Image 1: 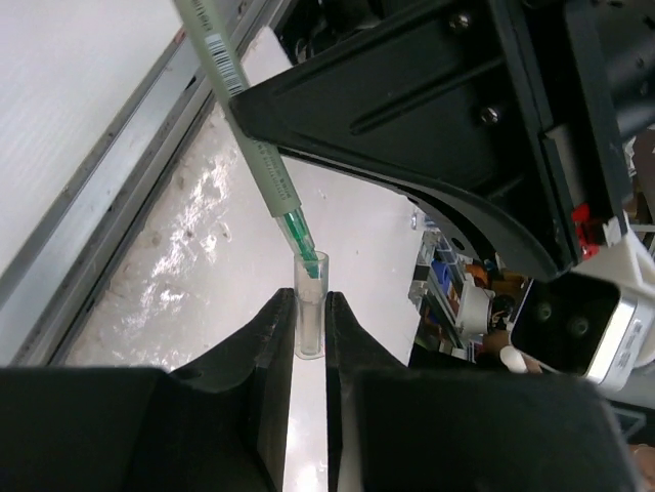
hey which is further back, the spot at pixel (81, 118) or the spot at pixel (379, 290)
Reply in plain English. That would be the spot at pixel (379, 290).
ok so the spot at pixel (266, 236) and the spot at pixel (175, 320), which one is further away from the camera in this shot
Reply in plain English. Looks like the spot at pixel (266, 236).
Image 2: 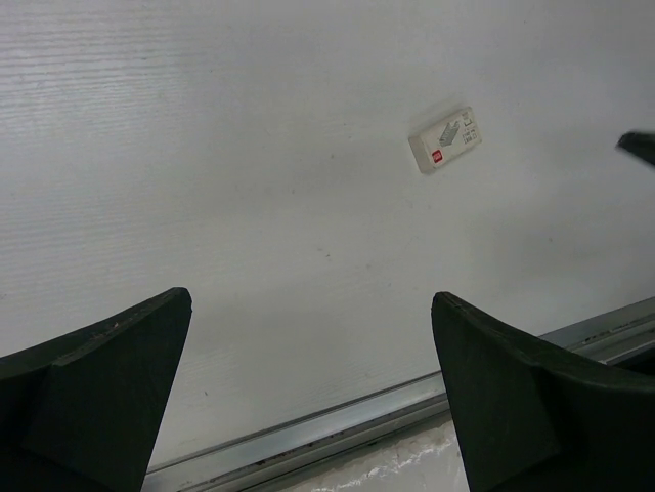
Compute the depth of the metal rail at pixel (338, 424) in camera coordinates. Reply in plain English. Estimated at 32.9 cm.
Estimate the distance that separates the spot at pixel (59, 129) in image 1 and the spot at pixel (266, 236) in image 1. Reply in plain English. I'd say 18.9 cm.
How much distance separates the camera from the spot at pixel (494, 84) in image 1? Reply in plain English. The depth is 12.3 cm.
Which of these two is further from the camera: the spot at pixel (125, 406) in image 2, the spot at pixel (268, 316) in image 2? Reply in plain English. My answer is the spot at pixel (268, 316) in image 2.
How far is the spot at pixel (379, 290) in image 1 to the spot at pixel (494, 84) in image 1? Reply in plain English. It's about 49.6 cm.
